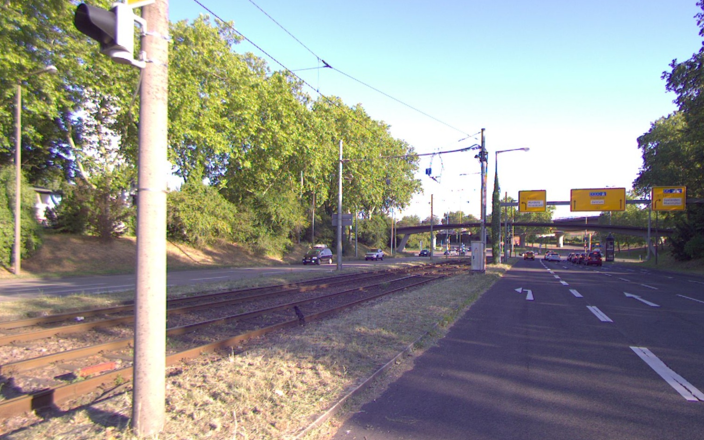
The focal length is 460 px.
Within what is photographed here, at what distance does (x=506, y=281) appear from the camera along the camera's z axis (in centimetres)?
1988

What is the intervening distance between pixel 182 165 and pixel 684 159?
53559mm

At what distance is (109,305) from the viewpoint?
11.4 metres

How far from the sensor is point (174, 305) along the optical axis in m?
11.3

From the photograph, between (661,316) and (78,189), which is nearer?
(661,316)

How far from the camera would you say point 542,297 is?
14.1 m

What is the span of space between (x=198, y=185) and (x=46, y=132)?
12152 mm

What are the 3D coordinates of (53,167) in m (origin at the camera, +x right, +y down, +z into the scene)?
(-22.93, -3.82, 37.21)

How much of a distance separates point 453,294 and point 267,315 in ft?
18.0

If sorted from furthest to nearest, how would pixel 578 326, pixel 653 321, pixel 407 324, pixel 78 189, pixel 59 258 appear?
1. pixel 78 189
2. pixel 59 258
3. pixel 653 321
4. pixel 578 326
5. pixel 407 324

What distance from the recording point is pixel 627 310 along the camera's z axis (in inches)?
445

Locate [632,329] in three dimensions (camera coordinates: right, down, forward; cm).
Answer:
(546, 205, 853)

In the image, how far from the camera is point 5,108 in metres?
29.2

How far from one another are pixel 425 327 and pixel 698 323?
250 inches

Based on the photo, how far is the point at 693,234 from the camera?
146 ft

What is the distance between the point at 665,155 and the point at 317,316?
53.3 metres

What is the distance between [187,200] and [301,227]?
75.0 ft

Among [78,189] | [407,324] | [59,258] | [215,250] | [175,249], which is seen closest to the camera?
[407,324]

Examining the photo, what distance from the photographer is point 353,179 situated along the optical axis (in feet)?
234

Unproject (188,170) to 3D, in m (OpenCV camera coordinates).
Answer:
(-14.81, -4.27, 43.18)

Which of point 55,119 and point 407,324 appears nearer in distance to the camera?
point 407,324

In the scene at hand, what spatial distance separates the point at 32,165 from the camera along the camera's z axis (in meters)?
39.7

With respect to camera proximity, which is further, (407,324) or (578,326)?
(578,326)
